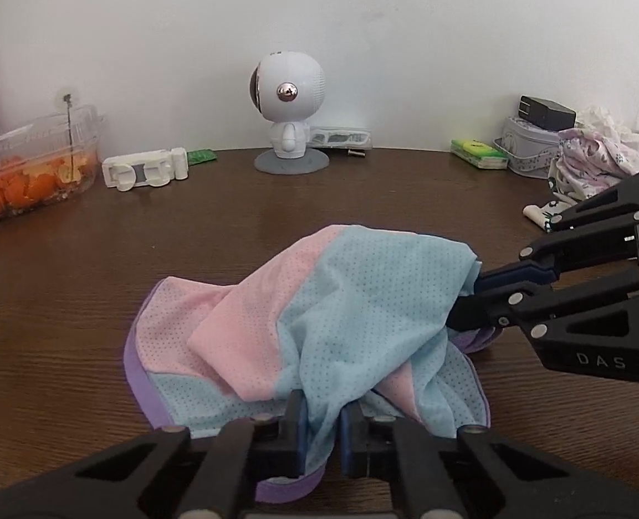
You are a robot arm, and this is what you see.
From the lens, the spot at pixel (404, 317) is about 17 centimetres away.
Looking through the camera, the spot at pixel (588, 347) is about 12 centimetres away.
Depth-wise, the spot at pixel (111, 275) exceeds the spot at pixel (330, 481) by 13 centimetres.
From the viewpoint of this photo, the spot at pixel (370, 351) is 16 centimetres away.
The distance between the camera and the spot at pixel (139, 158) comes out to 42 centimetres.
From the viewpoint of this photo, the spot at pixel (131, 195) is 41 centimetres away.
